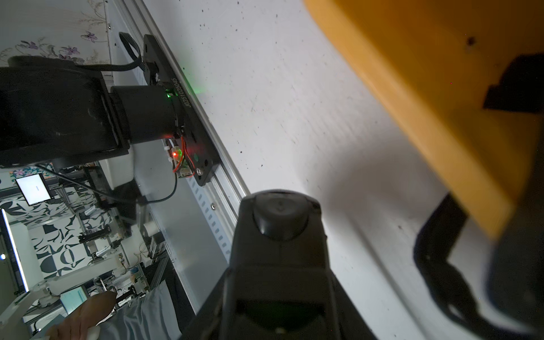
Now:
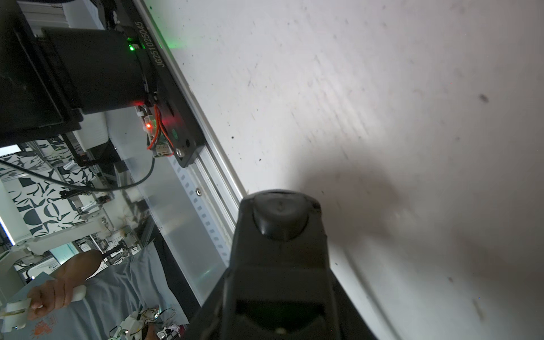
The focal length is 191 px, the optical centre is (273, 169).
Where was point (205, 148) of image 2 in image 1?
[219, 166]
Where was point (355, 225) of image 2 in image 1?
[332, 201]
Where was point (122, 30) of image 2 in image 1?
[162, 84]
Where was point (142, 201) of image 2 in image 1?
[159, 233]
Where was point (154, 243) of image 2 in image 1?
[166, 281]
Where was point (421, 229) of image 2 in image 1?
[373, 191]
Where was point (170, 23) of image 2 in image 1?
[197, 77]
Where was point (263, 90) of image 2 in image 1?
[261, 112]
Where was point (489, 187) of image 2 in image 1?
[400, 149]
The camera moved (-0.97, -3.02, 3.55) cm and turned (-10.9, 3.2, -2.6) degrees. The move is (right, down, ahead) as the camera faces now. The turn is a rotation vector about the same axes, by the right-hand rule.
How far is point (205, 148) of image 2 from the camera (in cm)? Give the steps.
Match in image 1: (219, 166)
Lens distortion: small
Without the rotation = (219, 166) rotated by (10.9, -3.2, 2.6) degrees = (207, 126)
Disparity in y = 126 - 148 = -22 px
Pixels from centre = 126 - 169 = -43 px
Depth = (focal length * move down - pixels from centre * move ahead) / disparity = (191 * (-3.02) - (-43) * 3.55) / (-22) = (-576.82 - (-152.65)) / (-22) = -424.17 / (-22) = 19.3 cm
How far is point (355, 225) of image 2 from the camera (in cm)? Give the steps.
Match in image 1: (332, 201)
Lens distortion: small
Without the rotation = (332, 201) rotated by (10.9, -3.2, 2.6) degrees = (319, 166)
Disparity in y = 166 - 225 = -59 px
Pixels from centre = 166 - 169 = -3 px
Depth = (focal length * move down - pixels from centre * move ahead) / disparity = (191 * (-3.02) - (-3) * 3.55) / (-59) = (-576.82 - (-10.65)) / (-59) = -566.17 / (-59) = 9.6 cm
